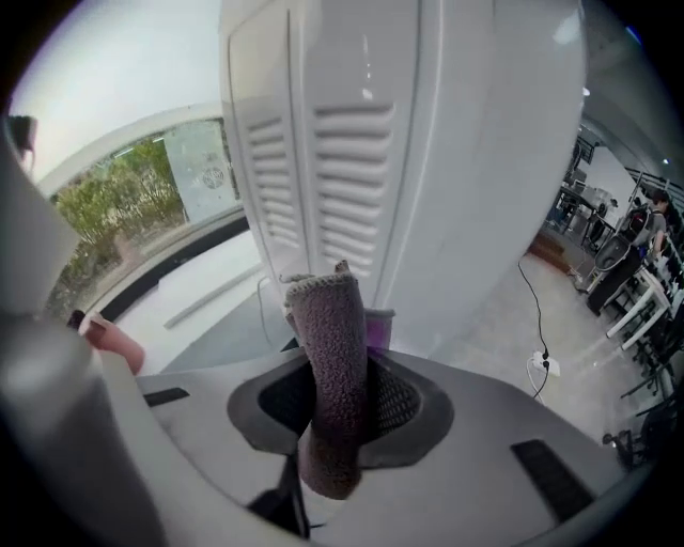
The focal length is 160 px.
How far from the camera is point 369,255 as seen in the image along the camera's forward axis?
13.1cm

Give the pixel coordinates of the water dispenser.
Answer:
(428, 149)

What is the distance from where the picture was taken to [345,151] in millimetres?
89

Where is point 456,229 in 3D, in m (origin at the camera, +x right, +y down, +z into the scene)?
(0.068, -0.024, 0.083)

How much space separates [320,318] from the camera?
0.243 ft

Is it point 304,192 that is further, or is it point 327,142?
point 304,192

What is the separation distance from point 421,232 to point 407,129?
0.199 feet

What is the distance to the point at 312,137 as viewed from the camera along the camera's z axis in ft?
0.302

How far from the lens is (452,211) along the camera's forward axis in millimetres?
79

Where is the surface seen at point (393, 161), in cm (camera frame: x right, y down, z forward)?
(2.9, -6.2, 8.0)

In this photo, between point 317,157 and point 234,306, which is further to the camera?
point 234,306

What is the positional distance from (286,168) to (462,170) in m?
0.126

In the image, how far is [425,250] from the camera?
10.3 centimetres

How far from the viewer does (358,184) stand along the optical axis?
99mm

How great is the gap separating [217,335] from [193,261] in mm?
253

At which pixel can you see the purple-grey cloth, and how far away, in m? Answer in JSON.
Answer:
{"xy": [331, 374], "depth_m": 0.073}

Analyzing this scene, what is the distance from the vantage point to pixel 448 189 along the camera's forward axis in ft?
0.242

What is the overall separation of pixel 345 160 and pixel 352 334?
4.09 inches

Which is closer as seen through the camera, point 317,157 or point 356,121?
point 356,121
